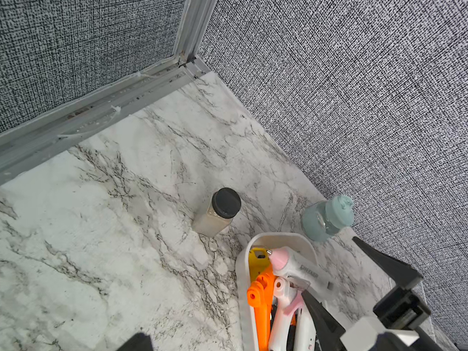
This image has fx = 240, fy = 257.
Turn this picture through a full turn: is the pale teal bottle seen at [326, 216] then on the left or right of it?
right
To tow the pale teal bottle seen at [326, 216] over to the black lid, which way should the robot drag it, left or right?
left
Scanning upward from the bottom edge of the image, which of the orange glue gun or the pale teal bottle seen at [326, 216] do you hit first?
the orange glue gun
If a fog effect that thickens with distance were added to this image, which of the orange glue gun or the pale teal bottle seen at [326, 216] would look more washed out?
the pale teal bottle
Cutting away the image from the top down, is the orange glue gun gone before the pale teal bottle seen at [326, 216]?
no
